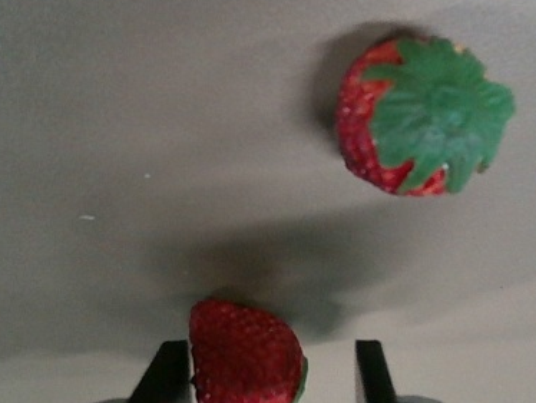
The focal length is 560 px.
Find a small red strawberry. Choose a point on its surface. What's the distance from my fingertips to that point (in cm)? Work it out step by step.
Where the fingertips would meet: pixel (272, 366), depth ≈ 16.4 cm
Small red strawberry: pixel (422, 118), depth ≈ 9.4 cm
Forward = object depth - fingertip depth = 9.4 - 16.4 = -7.0 cm
Right of the fingertips ≈ 3.0 cm
Down from the fingertips ≈ -6.7 cm
Straight-line distance = sqrt(forward^2 + right^2 + down^2) = sqrt((-7.0)^2 + 3.0^2 + (-6.7)^2) = 10.1 cm
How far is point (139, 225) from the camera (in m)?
0.134
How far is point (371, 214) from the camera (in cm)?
14.2
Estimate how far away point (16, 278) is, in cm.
14.0
